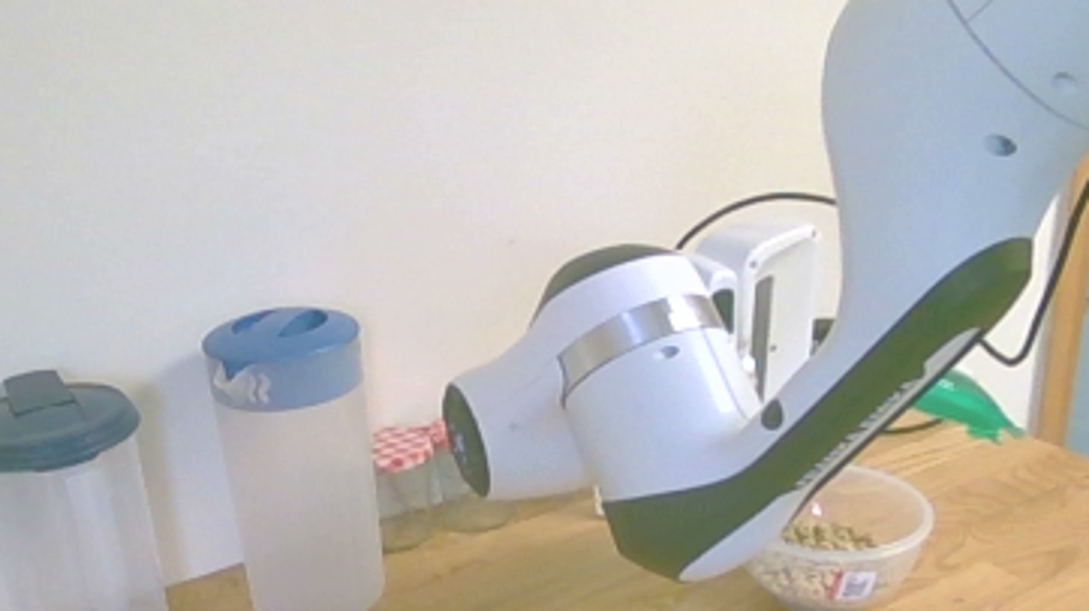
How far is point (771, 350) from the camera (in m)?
0.764
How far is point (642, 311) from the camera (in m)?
0.604
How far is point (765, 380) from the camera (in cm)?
77.2
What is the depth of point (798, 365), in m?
0.782
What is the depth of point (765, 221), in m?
0.749
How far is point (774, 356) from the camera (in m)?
0.768
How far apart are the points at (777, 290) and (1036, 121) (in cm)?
32.2
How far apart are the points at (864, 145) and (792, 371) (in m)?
0.330
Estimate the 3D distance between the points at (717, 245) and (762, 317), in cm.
5.7
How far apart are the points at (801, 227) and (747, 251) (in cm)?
4.7
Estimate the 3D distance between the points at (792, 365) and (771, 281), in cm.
6.6
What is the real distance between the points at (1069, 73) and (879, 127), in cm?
6.8
